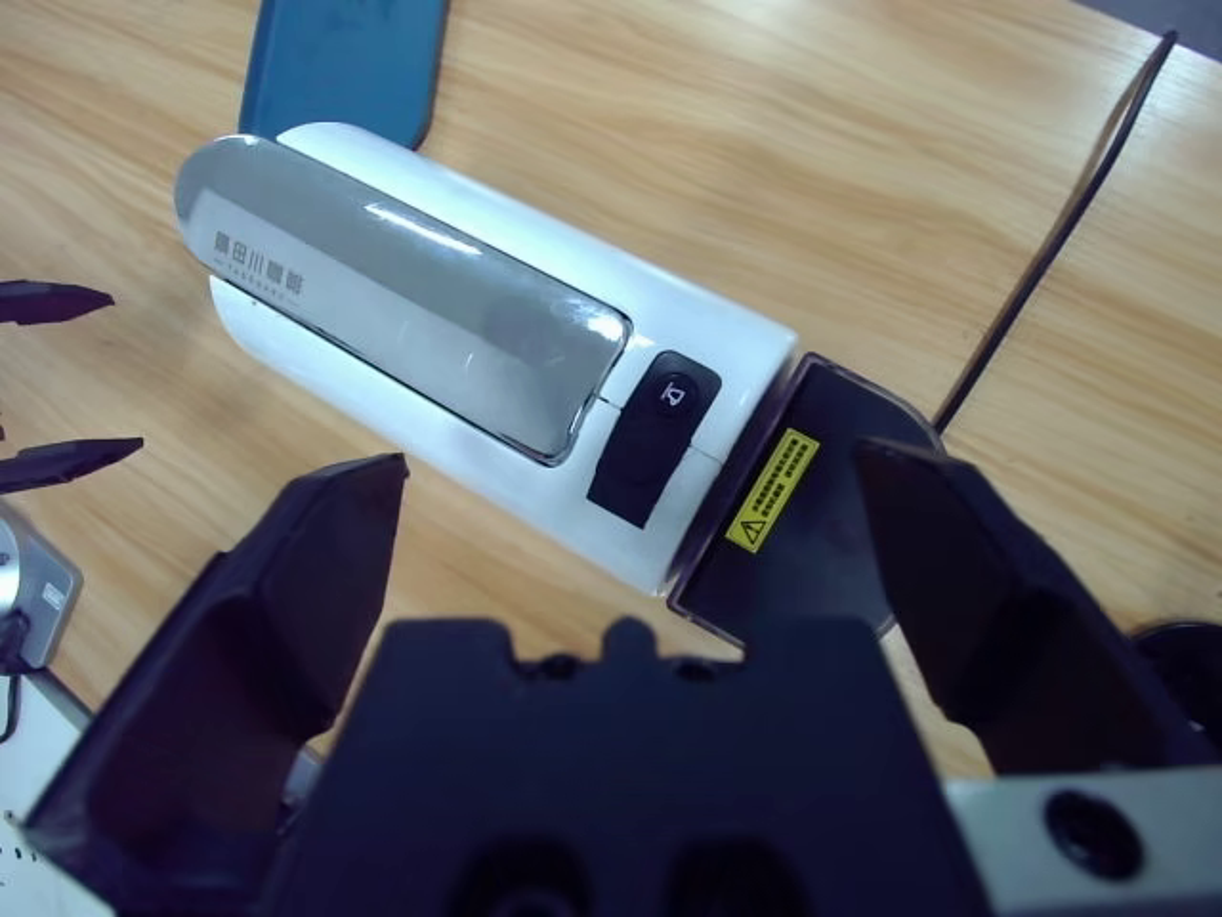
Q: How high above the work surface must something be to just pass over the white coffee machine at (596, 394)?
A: 22.6 cm.
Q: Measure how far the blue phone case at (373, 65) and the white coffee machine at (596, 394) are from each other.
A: 45.1 cm.
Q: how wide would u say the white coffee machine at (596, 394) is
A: 9.1 cm.
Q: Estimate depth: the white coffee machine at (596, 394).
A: 15.8 cm.
